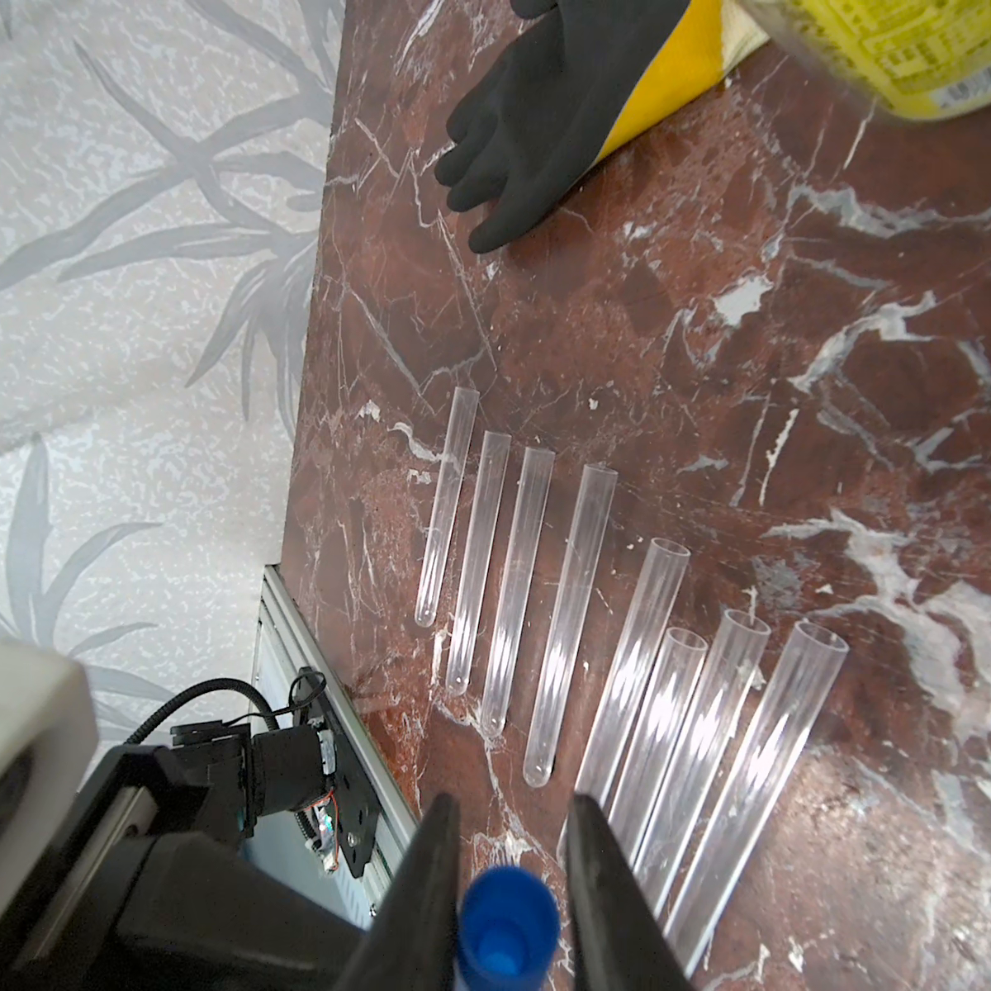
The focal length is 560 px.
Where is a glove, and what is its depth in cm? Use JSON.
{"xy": [607, 64], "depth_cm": 22.7}
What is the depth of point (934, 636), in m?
0.152
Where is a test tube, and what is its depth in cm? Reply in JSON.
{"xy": [596, 490], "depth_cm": 25.3}
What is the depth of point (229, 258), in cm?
62.4
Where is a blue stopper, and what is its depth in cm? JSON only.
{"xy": [508, 926], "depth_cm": 8.3}
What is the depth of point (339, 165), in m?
0.559
